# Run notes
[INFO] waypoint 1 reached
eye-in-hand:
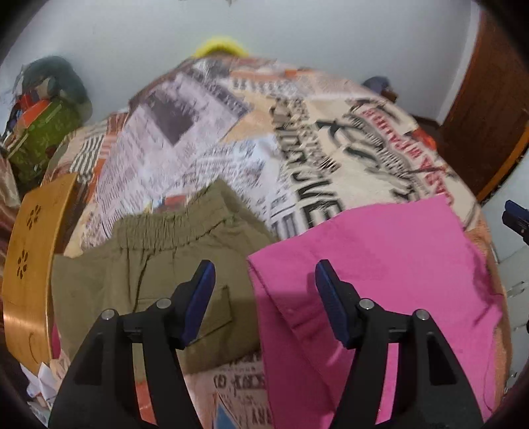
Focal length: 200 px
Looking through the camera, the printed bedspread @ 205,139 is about 29.2 cm away.
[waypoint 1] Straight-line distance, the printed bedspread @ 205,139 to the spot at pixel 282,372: 30.8 cm.
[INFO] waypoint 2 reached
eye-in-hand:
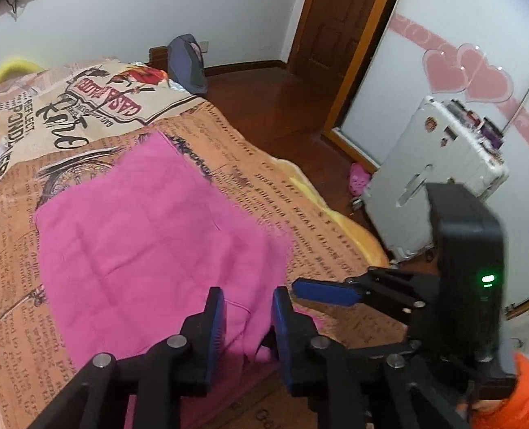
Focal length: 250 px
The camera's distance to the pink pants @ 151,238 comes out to 18.8 cm.
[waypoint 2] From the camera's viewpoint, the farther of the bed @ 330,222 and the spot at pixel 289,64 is the spot at pixel 289,64.
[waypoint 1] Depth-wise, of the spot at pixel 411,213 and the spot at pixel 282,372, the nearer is the spot at pixel 282,372.
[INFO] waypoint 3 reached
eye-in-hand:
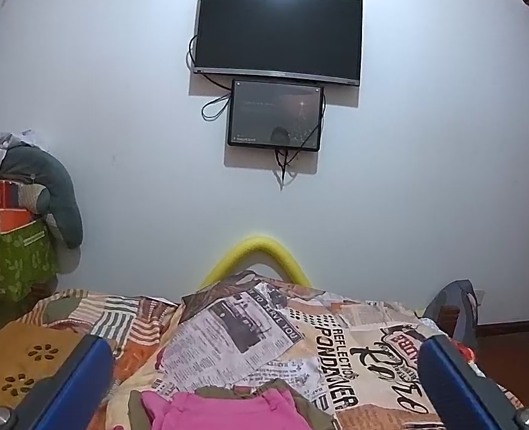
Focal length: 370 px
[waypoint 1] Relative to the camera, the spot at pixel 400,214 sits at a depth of 18.8 cm.
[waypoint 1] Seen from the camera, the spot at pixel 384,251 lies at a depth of 15.4 cm.
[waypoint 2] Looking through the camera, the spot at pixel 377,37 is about 86.0 cm away.
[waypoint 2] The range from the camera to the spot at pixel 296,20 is 166.2 cm.
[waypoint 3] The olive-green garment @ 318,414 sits 53.2 cm from the camera.
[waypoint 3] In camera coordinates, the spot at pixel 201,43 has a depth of 146.0 cm.
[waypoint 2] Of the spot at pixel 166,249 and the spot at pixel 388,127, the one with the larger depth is the spot at pixel 388,127.
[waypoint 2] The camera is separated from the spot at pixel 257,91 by 164.9 cm.
